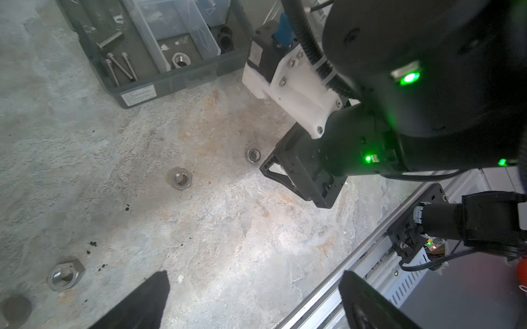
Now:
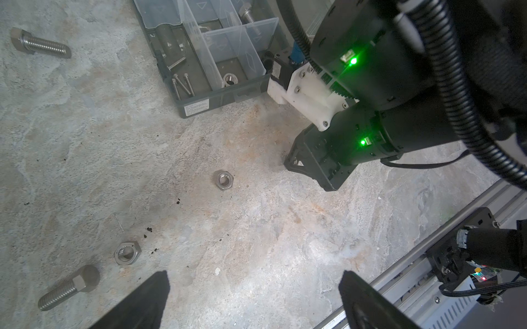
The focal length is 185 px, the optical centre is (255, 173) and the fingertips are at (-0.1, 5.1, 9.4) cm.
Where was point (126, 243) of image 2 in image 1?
[62, 264]
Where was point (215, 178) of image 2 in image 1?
[171, 177]
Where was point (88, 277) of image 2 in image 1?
[12, 313]
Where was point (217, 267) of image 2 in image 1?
[180, 274]
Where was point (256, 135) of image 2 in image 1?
[216, 125]
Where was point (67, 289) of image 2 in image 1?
out of view
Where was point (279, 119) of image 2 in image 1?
[242, 106]
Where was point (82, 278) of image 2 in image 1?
[3, 316]
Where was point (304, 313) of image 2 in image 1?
[276, 305]
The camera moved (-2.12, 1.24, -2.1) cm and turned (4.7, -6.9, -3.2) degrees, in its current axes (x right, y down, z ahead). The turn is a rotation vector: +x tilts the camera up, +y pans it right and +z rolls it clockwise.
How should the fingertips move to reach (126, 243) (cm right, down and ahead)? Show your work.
Same point in image 1: (62, 264)
Lens distortion: small
Corrected for the turn = (62, 264) rotated by (-4.7, 6.9, 3.2) degrees = (93, 262)
Shift in x = 93 - 126 = -33 px
Pixels from centre = 93 - 255 = -162 px
Depth = (focal length * move right - pixels from centre * move ahead) / shift = (185 * (-2.12) - (-162) * (-2.1)) / (-33) = (-392.2 - 340.2) / (-33) = -732.4 / (-33) = 22.2 cm
Right of the camera ~ -15.5 cm
Down from the camera ~ 7.7 cm
Offset = (right, down, depth) - fingertips = (-15.5, 7.7, 22.2) - (-0.1, 5.1, 9.4) = (-15.4, 2.6, 12.8) cm
Would the fingertips close on that exact spot? no
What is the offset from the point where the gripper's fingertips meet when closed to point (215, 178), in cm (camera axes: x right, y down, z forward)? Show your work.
Same point in image 1: (171, 177)
Lens distortion: small
Corrected for the turn = (171, 177) rotated by (-4.7, 6.9, 3.2) degrees = (196, 188)
Shift in x = 196 - 215 = -19 px
Pixels from centre = 196 - 255 = -59 px
Depth = (focal length * move right - pixels from centre * move ahead) / shift = (185 * (-2.12) - (-59) * (-2.1)) / (-19) = (-392.2 - 123.9) / (-19) = -516.1 / (-19) = 27.2 cm
Right of the camera ~ -5.8 cm
Down from the camera ~ 0.6 cm
Offset = (right, down, depth) - fingertips = (-5.8, 0.6, 27.2) - (-0.1, 5.1, 9.4) = (-5.7, -4.5, 17.8) cm
Would the fingertips close on that exact spot? no
